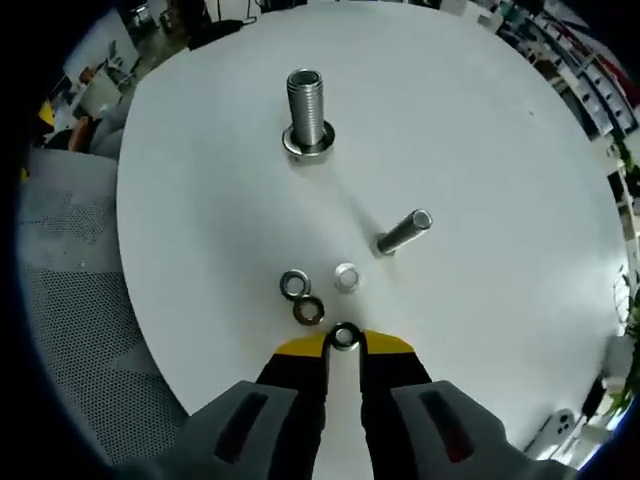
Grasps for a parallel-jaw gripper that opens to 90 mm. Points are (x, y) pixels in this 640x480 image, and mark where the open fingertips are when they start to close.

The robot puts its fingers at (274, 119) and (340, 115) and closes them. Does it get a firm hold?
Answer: Yes

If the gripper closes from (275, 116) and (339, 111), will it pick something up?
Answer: Yes

